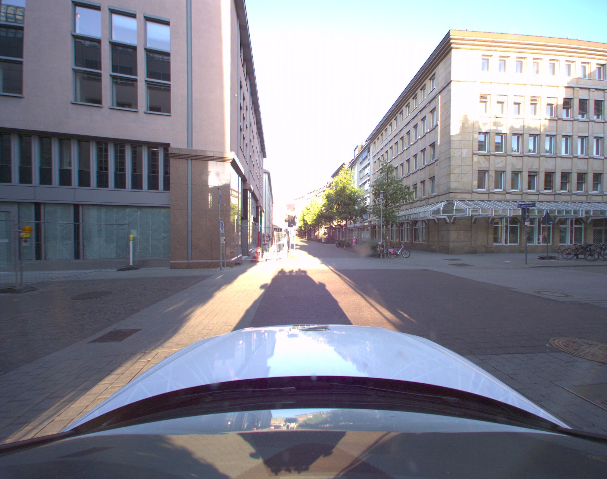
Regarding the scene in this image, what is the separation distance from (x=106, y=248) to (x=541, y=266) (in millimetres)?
21047

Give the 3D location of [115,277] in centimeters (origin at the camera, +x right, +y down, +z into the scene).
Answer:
(-715, 143, 845)

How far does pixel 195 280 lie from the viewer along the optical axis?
7.92 metres

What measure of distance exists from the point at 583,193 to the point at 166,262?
31.1m

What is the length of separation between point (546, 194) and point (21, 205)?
33.0 metres

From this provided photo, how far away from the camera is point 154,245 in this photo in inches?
418

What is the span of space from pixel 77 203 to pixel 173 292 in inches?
296

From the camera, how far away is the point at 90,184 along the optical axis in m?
9.83

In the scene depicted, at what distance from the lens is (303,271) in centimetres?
1001

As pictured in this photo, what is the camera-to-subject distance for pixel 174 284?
294 inches

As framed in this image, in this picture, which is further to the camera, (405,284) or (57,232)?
(57,232)

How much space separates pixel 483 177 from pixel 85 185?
83.5ft

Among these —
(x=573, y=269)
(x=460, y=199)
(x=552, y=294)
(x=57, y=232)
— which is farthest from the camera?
(x=460, y=199)

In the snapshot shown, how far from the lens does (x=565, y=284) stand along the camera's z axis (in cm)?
734

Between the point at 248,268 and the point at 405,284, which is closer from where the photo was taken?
the point at 405,284

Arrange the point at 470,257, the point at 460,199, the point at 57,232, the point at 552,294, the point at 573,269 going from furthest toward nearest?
the point at 460,199 → the point at 470,257 → the point at 573,269 → the point at 57,232 → the point at 552,294

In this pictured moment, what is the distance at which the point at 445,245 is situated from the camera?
18.8m

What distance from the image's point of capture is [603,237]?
2077 centimetres

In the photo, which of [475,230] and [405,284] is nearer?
[405,284]

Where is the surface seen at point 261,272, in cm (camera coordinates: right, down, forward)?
(-190, 141, 937)

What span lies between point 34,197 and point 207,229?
267 inches

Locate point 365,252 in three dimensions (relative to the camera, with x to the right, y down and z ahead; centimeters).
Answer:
(575, 144, 2251)

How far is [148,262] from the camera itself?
10.5m
